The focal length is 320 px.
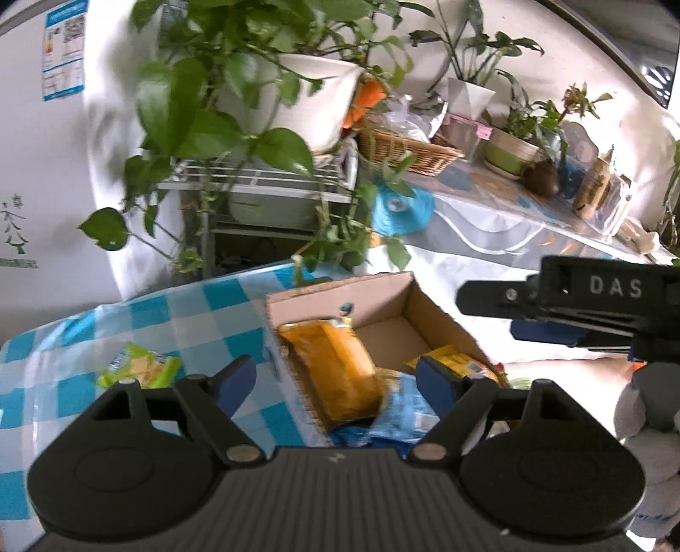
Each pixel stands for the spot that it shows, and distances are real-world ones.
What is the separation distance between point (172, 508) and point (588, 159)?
104.2 cm

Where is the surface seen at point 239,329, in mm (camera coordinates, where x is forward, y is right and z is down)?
(375, -119, 54)

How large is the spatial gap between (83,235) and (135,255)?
101 millimetres

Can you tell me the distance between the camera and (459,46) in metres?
0.535

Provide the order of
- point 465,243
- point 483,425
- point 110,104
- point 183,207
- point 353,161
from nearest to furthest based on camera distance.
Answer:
1. point 483,425
2. point 110,104
3. point 353,161
4. point 465,243
5. point 183,207

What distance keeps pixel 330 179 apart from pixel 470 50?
1.797 ft

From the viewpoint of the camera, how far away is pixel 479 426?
0.070 metres

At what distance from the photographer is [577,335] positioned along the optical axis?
0.510 ft

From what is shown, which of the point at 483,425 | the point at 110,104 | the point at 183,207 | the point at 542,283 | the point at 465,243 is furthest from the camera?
the point at 183,207

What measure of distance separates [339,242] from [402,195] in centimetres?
11.3

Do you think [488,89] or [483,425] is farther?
[488,89]

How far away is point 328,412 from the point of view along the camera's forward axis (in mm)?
274

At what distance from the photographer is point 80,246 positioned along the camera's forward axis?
0.299 m

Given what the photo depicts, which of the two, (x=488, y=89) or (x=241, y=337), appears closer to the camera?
(x=241, y=337)

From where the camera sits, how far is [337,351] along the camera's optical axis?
28.7cm

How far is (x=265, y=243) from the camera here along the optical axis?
836mm

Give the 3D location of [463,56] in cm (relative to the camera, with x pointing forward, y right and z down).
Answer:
(54.1, 29.1, -52.6)

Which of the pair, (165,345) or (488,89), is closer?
(165,345)

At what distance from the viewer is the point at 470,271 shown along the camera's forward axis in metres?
0.546

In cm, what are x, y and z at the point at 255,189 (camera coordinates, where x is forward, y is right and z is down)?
(32.8, -8.8, -10.6)

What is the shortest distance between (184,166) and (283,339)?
251 mm

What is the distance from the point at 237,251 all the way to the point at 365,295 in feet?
1.898

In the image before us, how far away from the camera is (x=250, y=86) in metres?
0.238
